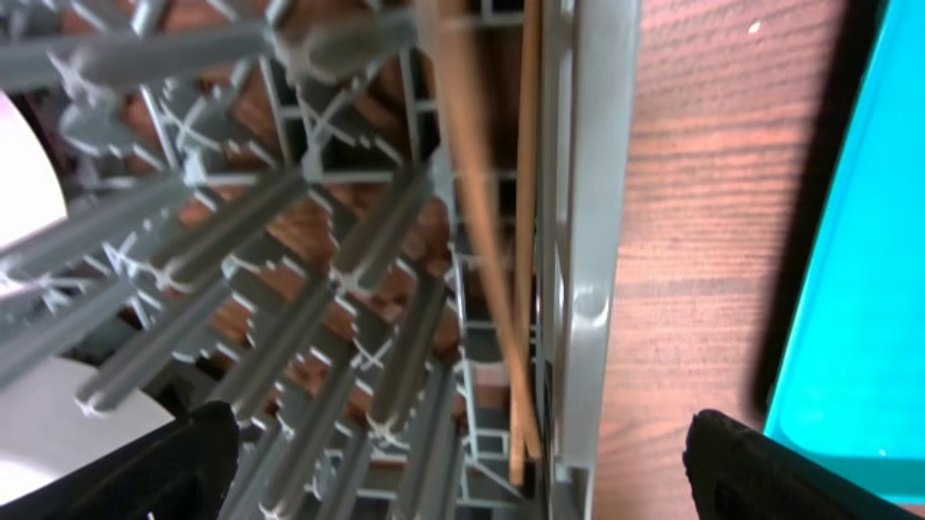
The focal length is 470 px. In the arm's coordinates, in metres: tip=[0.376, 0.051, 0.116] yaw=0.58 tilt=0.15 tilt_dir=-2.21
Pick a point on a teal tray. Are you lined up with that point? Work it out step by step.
Teal tray: at (846, 418)
Spot straight below the gripper: (500, 220)
Error right in the image ≈ 0.177 m
Error up in the image ≈ -0.104 m
Image right, in the arm's axes = (cos(yaw), sin(yaw)) = (cos(0.58), sin(0.58)) = (0.836, 0.548)
Image up, in the arm's axes = (-sin(yaw), cos(yaw)) = (-0.548, 0.836)
Move = error right × image right + error up × image up = 0.177 × (0.836, 0.548) + (-0.104) × (-0.548, 0.836) = (0.205, 0.010) m
New position = tip + move = (0.376, 0.051) + (0.205, 0.010) = (0.581, 0.061) m
Distance to move = √(0.205² + 0.010²) = 0.205 m
Lined up (within 0.02 m)? 0.205 ≥ 0.02, so no
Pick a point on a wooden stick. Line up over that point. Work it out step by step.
Wooden stick: at (525, 179)
Spot straight below the gripper: (500, 220)
Error right in the image ≈ 0.008 m
Error up in the image ≈ 0.020 m
Image right, in the arm's axes = (cos(yaw), sin(yaw)) = (cos(0.58), sin(0.58)) = (0.836, 0.548)
Image up, in the arm's axes = (-sin(yaw), cos(yaw)) = (-0.548, 0.836)
Move = error right × image right + error up × image up = 0.008 × (0.836, 0.548) + 0.020 × (-0.548, 0.836) = (-0.004, 0.021) m
New position = tip + move = (0.376, 0.051) + (-0.004, 0.021) = (0.372, 0.072) m
Distance to move = √((-0.004)² + 0.021²) = 0.021 m
Already lined up (within 0.02 m)? 0.021 ≥ 0.02, so no
